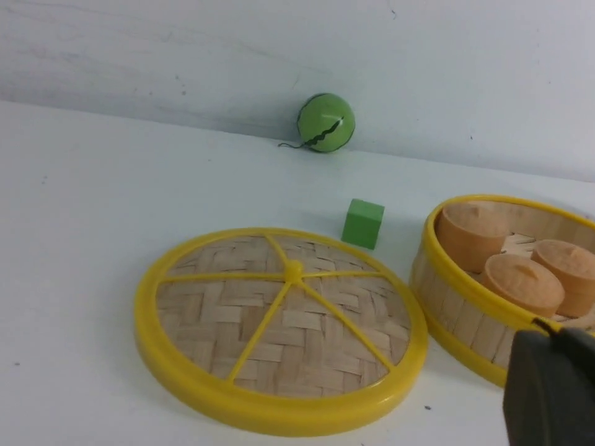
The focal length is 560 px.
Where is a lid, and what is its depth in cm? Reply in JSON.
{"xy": [281, 325], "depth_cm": 38.7}
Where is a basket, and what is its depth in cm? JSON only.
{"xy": [460, 307], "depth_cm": 42.9}
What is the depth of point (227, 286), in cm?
41.1
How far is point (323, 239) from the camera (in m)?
0.518
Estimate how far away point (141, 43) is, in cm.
70.4
